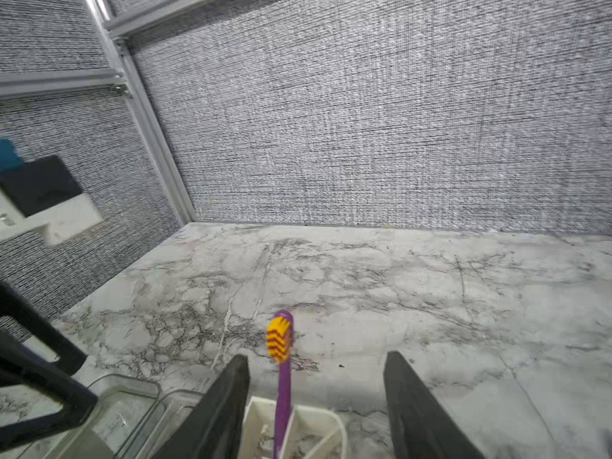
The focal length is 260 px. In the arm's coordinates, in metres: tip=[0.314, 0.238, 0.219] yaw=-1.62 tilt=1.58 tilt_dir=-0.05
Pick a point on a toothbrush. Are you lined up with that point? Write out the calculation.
Toothbrush: at (279, 337)
Where the gripper would land if lowered straight down: below the image
Offset right in the image: about -0.030 m
Offset up in the image: about 0.046 m
Image right, in the arm's axes = (cos(yaw), sin(yaw)) = (cos(-1.62), sin(-1.62)) = (-0.049, -0.999)
Image up, in the arm's axes = (-sin(yaw), cos(yaw)) = (0.999, -0.049)
Move = offset right * image right + offset up * image up = -0.030 * (-0.049, -0.999) + 0.046 * (0.999, -0.049) = (0.047, 0.028) m
Target = tip + move = (0.314, 0.238) + (0.047, 0.028) = (0.361, 0.266) m
Length of the move = sqrt(0.047^2 + 0.028^2) = 0.055 m
Lined up (within 0.02 m)? 0.055 >= 0.02, so no
